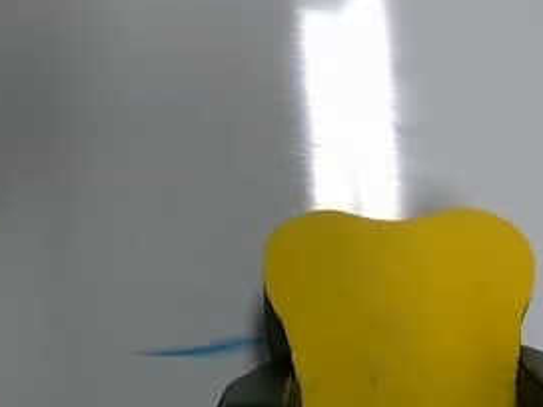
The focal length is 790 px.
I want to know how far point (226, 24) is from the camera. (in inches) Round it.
roughly 5 inches
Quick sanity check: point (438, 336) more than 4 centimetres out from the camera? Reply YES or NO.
YES
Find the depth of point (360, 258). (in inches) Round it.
roughly 4 inches
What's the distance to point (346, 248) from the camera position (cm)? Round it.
roughly 9 centimetres
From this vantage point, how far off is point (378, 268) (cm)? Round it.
roughly 9 centimetres
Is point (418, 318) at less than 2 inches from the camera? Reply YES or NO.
NO
